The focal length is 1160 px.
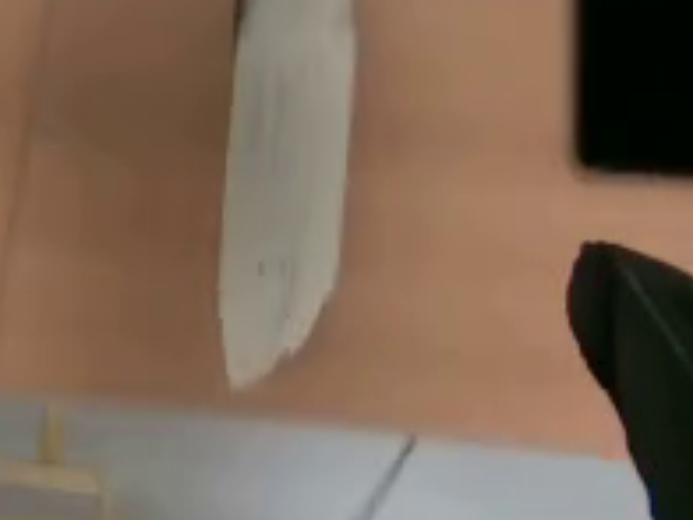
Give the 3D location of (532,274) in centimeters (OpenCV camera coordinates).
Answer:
(6.2, 0.6, 43.4)

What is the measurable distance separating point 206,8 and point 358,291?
0.436 feet

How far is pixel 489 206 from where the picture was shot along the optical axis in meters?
0.44

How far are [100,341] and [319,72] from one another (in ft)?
0.42

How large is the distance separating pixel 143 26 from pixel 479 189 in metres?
0.14

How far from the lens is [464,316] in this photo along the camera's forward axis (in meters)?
0.42

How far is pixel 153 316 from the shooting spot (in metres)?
0.41

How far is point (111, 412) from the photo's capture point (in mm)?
407

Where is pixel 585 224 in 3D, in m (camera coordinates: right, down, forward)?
(0.081, -0.012, 0.443)

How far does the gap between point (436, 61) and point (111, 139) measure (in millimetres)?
127

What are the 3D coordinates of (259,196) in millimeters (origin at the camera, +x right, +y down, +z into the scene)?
(-32, -23, 425)

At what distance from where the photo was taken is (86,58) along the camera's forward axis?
452mm

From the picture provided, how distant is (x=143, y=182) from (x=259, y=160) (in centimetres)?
4.5

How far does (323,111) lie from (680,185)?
129 mm

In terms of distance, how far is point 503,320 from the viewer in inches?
16.76

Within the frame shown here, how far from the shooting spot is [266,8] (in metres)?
0.45

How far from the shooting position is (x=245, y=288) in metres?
0.41

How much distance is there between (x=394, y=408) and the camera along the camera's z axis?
41.0cm
